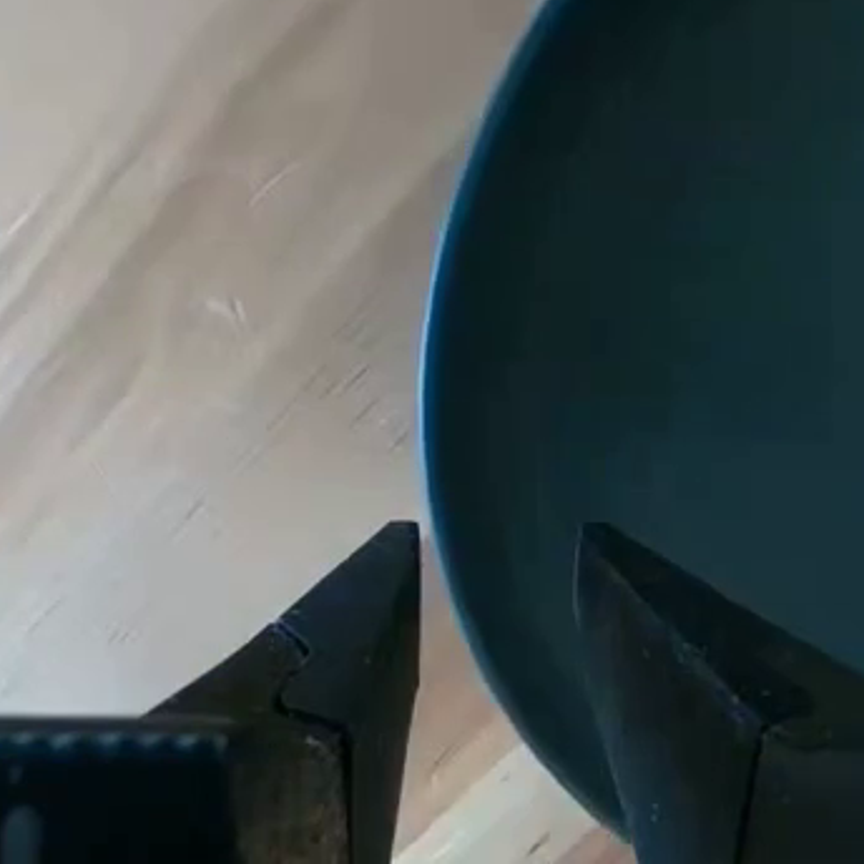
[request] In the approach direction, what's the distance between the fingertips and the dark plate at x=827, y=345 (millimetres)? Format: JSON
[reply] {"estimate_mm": 42}
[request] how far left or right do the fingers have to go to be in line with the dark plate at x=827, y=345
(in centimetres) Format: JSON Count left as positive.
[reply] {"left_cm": -5.9}
